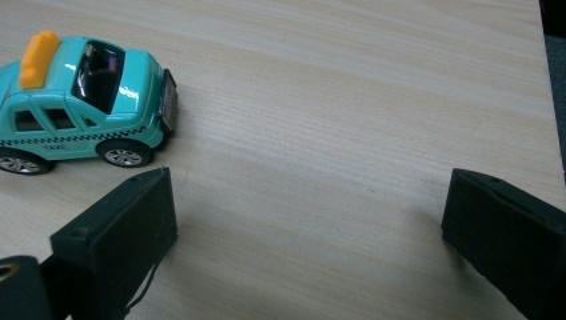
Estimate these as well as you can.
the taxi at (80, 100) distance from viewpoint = 84 millimeters
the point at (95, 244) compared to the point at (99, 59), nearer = the point at (95, 244)
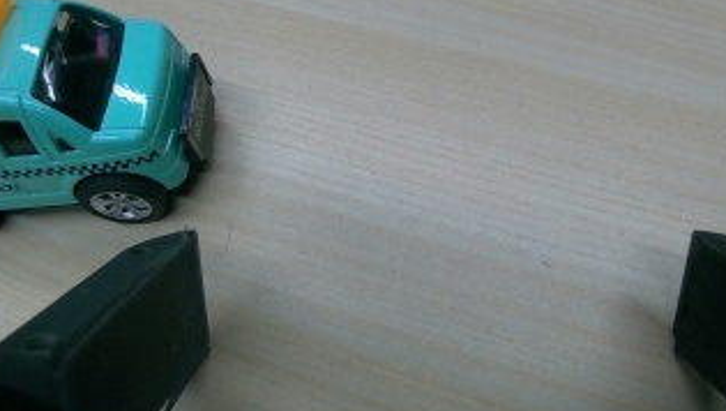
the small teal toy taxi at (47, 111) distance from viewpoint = 89 millimeters
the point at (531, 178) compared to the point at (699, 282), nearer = the point at (699, 282)
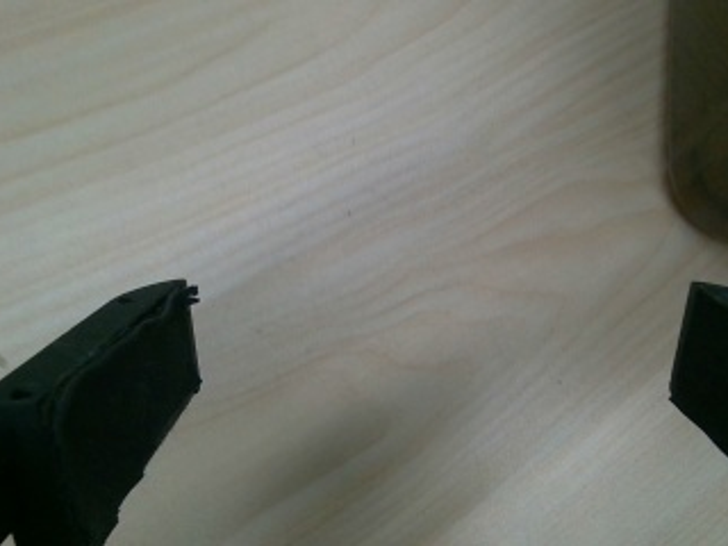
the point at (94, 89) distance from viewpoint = 163 millimeters
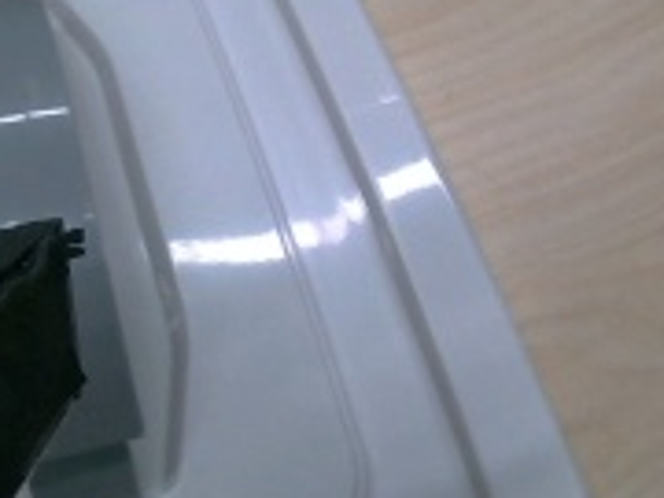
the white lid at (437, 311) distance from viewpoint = 159 millimeters
